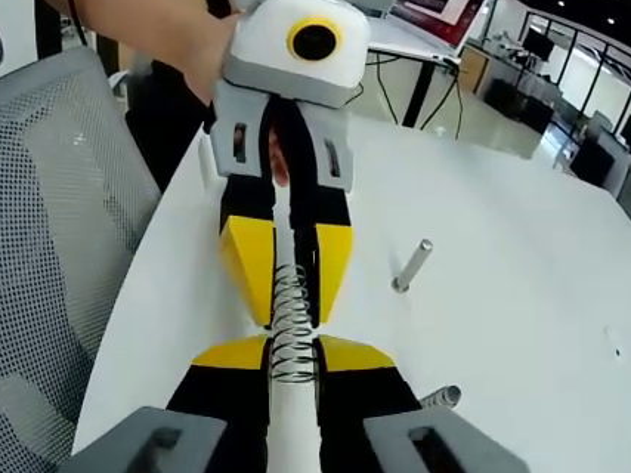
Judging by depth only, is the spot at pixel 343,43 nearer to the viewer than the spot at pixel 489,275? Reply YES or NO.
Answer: YES
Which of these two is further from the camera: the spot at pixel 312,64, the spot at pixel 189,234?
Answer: The spot at pixel 189,234
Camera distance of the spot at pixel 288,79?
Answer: About 15.3 cm
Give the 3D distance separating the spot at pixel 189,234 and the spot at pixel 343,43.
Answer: About 21.6 cm
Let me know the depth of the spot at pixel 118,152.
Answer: About 23.7 cm
